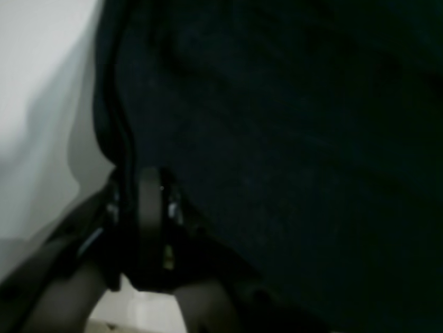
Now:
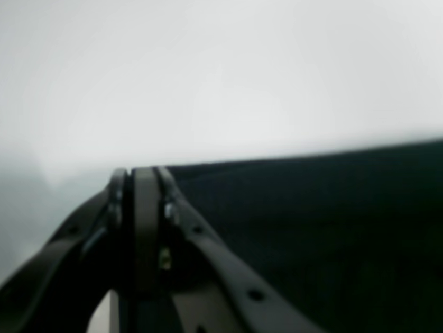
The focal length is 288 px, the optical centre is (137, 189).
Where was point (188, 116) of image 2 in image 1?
out of view
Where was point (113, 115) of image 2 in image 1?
out of view
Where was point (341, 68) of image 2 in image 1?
out of view
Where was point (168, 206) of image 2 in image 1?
on the gripper
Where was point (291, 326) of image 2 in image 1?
on the gripper
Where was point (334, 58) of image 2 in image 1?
out of view
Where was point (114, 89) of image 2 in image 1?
out of view
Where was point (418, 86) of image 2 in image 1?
out of view
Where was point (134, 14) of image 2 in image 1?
out of view
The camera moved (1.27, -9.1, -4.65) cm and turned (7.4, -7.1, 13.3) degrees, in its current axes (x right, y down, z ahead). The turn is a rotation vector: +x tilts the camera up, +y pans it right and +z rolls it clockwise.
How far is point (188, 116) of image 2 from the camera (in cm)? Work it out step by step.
Match in image 1: out of view, so can't triangulate
Depth ≈ 19.7 cm
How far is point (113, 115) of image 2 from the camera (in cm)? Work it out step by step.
Match in image 1: out of view, so can't triangulate
Depth ≈ 20.1 cm
